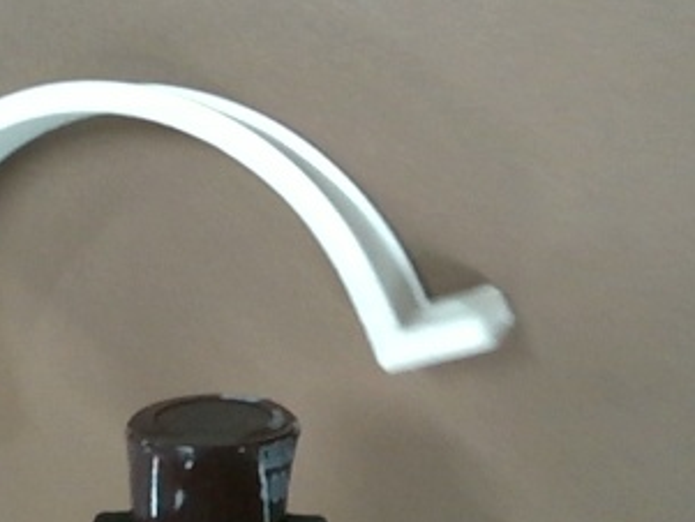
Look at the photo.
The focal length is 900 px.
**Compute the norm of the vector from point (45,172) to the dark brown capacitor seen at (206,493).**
0.130 m

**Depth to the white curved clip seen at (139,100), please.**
0.203 m

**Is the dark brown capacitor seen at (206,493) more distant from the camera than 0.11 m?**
yes

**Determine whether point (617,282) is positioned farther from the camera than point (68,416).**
no

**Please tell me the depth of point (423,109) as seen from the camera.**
0.211 m

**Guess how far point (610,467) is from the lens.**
0.215 m

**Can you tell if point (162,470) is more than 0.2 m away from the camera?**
no

